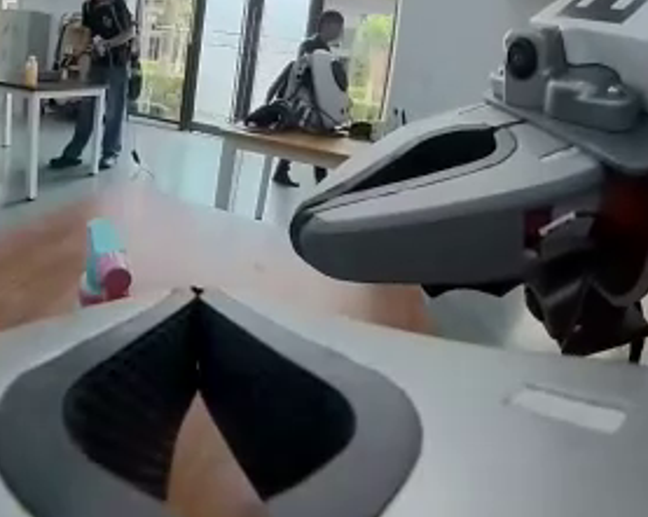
- From this vantage point, how far off is pixel column 300, row 38, in mm?
- Approximately 3641 mm.
- For the log: distance between pixel column 307, row 288 and pixel column 499, row 176, in mm?
- That's roughly 426 mm.
- In terms of distance to the camera, which is greater: pixel column 307, row 288 or pixel column 209, row 113?
- Pixel column 209, row 113 is further.
- What is the distance between the camera and pixel column 197, row 94, in mm?
- I'd estimate 4016 mm.
- From where this photo was taken, how far away is pixel column 408, row 288, in mm?
- Roughly 589 mm from the viewpoint.
- Let me know the depth of pixel column 508, row 256. I need it in mm.
- Looks like 108 mm.
- Give the 3D distance separating pixel column 408, row 288 and pixel column 209, row 113. I need it in mm.
- roughly 4300 mm
- Say the depth of pixel column 499, row 176. I need it in mm.
- 110 mm, roughly.
